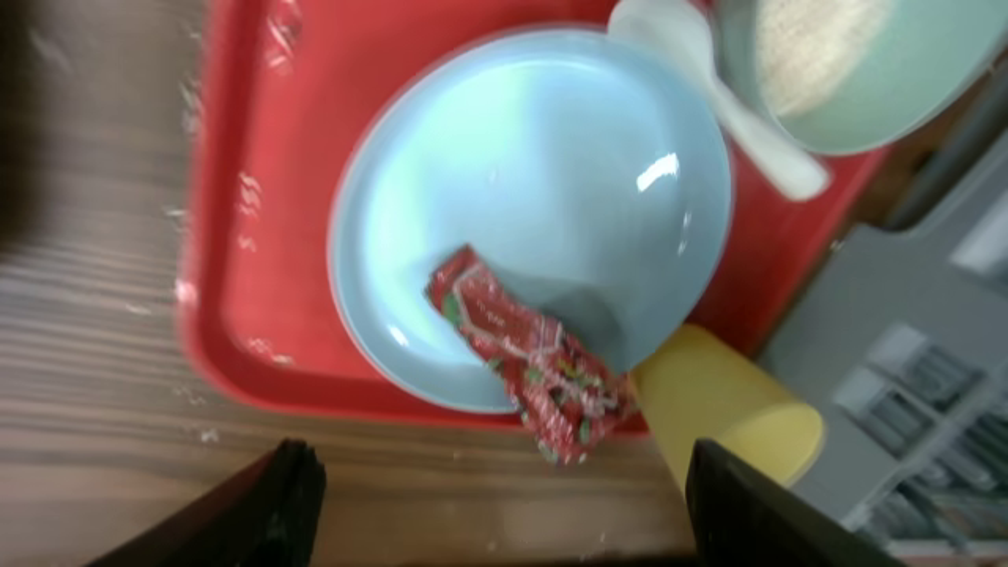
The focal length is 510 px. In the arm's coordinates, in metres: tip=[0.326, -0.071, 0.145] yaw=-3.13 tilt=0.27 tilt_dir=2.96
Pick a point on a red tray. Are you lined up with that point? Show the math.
Red tray: at (312, 62)
Spot straight below the gripper: (414, 204)
Offset right in the image: about -0.032 m
Offset up in the image: about 0.056 m
Image right, in the arm's axes = (cos(yaw), sin(yaw)) = (cos(-3.13), sin(-3.13)) = (-1.000, -0.012)
Image up, in the arm's axes = (-sin(yaw), cos(yaw)) = (0.012, -1.000)
Move = offset right * image right + offset up * image up = -0.032 * (-1.000, -0.012) + 0.056 * (0.012, -1.000) = (0.033, -0.056) m
Goal = tip + move = (0.326, -0.071) + (0.033, -0.056) = (0.359, -0.127) m
Length of the move = sqrt(0.033^2 + (-0.056)^2) = 0.065 m
Lined up (within 0.02 m)? 0.065 >= 0.02, so no
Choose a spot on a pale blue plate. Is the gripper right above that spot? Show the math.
Pale blue plate: at (544, 156)
Spot straight below the gripper: (414, 204)
Offset right in the image: about 0.057 m
Offset up in the image: about 0.016 m
Image right, in the arm's axes = (cos(yaw), sin(yaw)) = (cos(-3.13), sin(-3.13)) = (-1.000, -0.012)
Image up, in the arm's axes = (-sin(yaw), cos(yaw)) = (0.012, -1.000)
Move = offset right * image right + offset up * image up = 0.057 * (-1.000, -0.012) + 0.016 * (0.012, -1.000) = (-0.057, -0.017) m
Goal = tip + move = (0.326, -0.071) + (-0.057, -0.017) = (0.269, -0.088) m
Length of the move = sqrt((-0.057)^2 + (-0.017)^2) = 0.059 m
Lined up (within 0.02 m)? 0.059 >= 0.02, so no
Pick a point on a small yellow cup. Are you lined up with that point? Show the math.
Small yellow cup: at (709, 396)
Spot straight below the gripper: (414, 204)
Offset right in the image: about 0.127 m
Offset up in the image: about -0.087 m
Image right, in the arm's axes = (cos(yaw), sin(yaw)) = (cos(-3.13), sin(-3.13)) = (-1.000, -0.012)
Image up, in the arm's axes = (-sin(yaw), cos(yaw)) = (0.012, -1.000)
Move = offset right * image right + offset up * image up = 0.127 * (-1.000, -0.012) + (-0.087) * (0.012, -1.000) = (-0.128, 0.085) m
Goal = tip + move = (0.326, -0.071) + (-0.128, 0.085) = (0.198, 0.014) m
Length of the move = sqrt((-0.128)^2 + 0.085^2) = 0.154 m
Lined up (within 0.02 m)? 0.154 >= 0.02, so no
